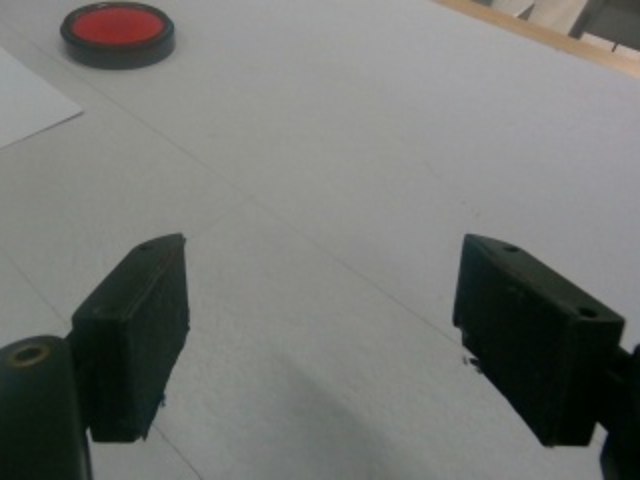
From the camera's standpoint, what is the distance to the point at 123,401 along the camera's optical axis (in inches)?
2.55

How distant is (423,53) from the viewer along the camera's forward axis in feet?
1.051

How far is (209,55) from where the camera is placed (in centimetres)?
27.7

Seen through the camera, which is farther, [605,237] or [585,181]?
[585,181]

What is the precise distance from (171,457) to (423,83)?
261mm

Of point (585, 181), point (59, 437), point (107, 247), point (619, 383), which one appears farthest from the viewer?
point (585, 181)

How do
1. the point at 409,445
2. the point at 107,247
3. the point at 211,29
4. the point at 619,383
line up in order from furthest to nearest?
the point at 211,29 > the point at 107,247 > the point at 409,445 > the point at 619,383

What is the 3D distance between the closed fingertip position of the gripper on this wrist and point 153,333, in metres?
0.050

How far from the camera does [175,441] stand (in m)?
0.125

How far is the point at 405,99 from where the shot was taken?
274 millimetres

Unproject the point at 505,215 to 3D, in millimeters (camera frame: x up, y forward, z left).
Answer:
(12, 216, -88)

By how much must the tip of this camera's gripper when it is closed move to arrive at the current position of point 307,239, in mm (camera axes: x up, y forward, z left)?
(7, 73, 5)

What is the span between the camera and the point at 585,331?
2.70 inches

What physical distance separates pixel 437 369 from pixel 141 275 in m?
0.115

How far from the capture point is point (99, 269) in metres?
0.160

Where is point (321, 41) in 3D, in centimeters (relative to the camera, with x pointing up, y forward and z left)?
(14.2, 31.1, 0.0)

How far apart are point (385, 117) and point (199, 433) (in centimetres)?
19.7

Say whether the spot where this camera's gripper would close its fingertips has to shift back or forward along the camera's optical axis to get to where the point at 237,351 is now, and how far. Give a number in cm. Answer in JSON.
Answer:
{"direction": "forward", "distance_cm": 3.5}

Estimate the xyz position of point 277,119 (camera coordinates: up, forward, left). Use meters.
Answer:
(0.067, 0.241, 0.024)

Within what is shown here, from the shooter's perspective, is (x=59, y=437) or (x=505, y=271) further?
(x=505, y=271)

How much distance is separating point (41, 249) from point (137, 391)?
0.127 metres

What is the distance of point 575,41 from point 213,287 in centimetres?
43.5

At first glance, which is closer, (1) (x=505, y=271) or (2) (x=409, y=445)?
(1) (x=505, y=271)

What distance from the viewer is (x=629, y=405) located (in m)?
0.066

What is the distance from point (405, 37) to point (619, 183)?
179 millimetres

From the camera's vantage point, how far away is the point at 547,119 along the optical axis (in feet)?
0.922

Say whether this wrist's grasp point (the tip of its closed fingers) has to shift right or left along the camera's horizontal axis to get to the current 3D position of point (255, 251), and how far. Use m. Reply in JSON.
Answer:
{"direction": "left", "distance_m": 0.026}
